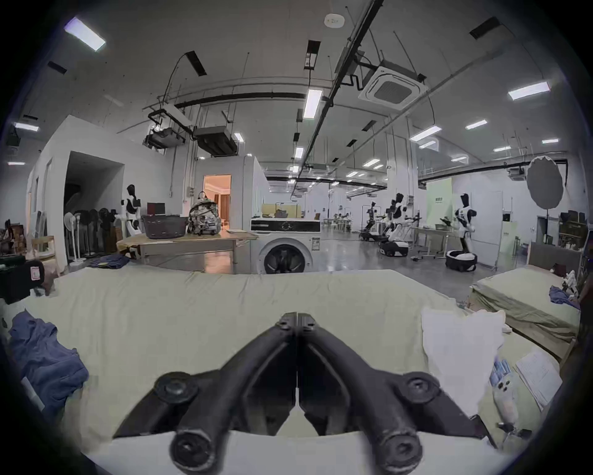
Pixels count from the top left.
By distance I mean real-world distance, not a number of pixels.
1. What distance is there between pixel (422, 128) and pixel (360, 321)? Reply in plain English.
The distance from pixel (422, 128) to pixel (360, 321) is 8.5 m.
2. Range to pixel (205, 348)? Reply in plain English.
In this image, the depth of pixel (205, 348) is roughly 0.3 m.
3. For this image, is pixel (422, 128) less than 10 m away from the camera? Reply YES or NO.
YES
